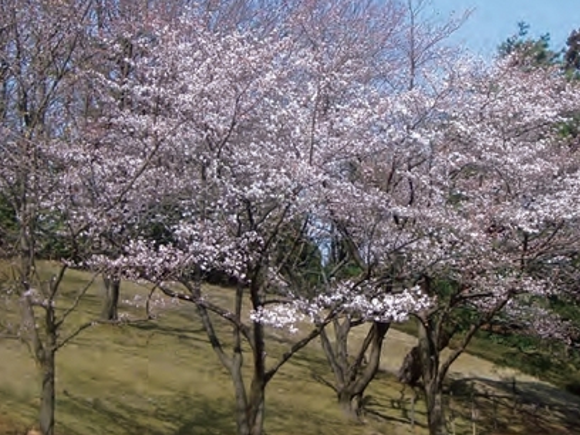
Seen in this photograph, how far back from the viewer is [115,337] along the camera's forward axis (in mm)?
16330

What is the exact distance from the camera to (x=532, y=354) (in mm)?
21118

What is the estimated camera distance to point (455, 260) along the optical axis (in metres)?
12.0

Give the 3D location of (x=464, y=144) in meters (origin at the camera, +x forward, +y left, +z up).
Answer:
(12.76, -2.55, 1.07)

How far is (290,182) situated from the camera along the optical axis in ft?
34.4

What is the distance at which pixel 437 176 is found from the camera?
12.4 m

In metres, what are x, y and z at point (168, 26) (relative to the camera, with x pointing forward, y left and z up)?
(11.70, 1.64, 2.57)

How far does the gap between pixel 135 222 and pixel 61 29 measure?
8.56 feet

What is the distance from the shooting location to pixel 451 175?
1288 centimetres

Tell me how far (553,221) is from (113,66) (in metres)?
6.88

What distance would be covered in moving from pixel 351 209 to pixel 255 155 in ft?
5.40

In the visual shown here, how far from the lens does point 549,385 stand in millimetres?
22262

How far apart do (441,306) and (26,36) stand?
24.2 ft

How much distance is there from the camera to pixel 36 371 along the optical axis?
13.4 metres

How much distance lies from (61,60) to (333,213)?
4029 millimetres

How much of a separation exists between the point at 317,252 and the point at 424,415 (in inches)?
186

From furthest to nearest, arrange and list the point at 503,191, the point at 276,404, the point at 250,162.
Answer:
the point at 276,404, the point at 503,191, the point at 250,162

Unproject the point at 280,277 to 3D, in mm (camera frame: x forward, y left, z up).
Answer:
(12101, 129, -841)

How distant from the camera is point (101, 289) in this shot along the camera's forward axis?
19171 mm

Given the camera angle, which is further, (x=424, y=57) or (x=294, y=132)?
(x=424, y=57)

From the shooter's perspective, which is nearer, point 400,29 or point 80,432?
point 80,432

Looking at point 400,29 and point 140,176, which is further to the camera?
point 400,29

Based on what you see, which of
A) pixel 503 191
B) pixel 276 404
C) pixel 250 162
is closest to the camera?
pixel 250 162
